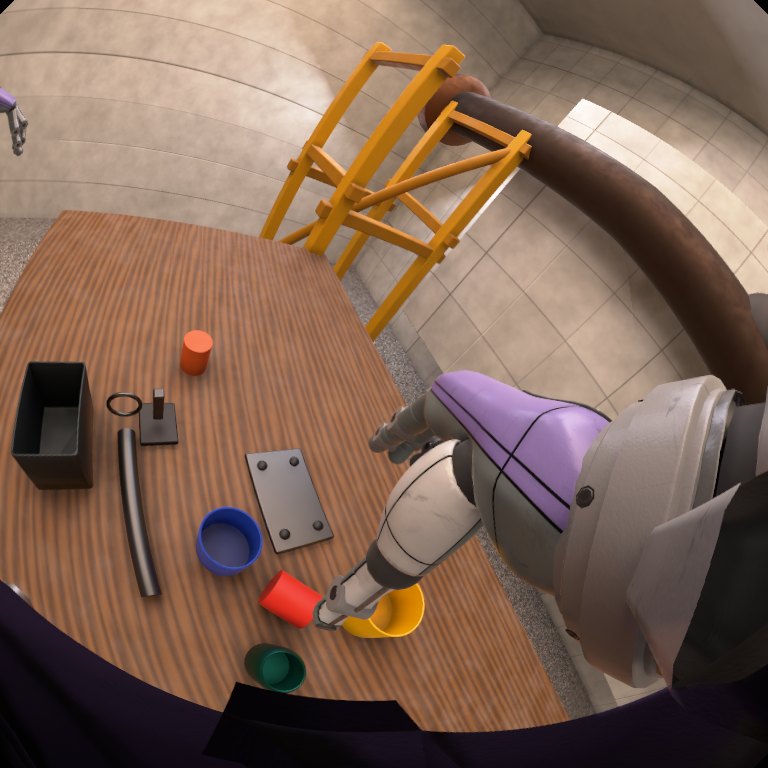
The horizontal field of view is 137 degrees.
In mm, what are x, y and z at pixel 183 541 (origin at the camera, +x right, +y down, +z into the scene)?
(-256, 201, 321)

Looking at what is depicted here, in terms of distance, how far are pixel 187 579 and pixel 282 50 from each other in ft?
7.758

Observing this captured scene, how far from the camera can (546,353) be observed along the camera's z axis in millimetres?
1180

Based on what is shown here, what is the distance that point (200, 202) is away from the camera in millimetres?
1720

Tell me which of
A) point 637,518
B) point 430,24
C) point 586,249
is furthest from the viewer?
point 430,24

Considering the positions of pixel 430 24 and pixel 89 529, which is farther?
pixel 430 24

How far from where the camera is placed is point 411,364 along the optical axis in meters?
2.363

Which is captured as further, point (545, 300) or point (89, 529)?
point (545, 300)

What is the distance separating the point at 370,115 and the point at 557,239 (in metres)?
1.620

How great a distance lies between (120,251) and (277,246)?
49.5 cm

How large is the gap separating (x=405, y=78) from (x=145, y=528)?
8.605 feet

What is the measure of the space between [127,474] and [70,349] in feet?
0.861

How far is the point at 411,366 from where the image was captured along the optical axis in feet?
7.693

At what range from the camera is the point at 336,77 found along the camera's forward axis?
136.8 centimetres

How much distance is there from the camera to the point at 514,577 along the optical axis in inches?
60.77

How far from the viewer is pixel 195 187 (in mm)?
1611

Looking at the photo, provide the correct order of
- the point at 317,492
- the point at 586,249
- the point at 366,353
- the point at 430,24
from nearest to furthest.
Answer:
1. the point at 317,492
2. the point at 366,353
3. the point at 586,249
4. the point at 430,24

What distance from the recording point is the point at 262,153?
164.6cm

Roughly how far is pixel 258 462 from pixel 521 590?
1817mm

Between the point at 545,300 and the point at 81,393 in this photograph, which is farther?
the point at 545,300

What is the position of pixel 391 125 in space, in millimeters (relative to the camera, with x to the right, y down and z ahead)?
(22, -746, 719)

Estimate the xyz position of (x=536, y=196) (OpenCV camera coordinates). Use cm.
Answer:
(68.3, -83.9, 115.7)

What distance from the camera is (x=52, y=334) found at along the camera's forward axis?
33.3 centimetres
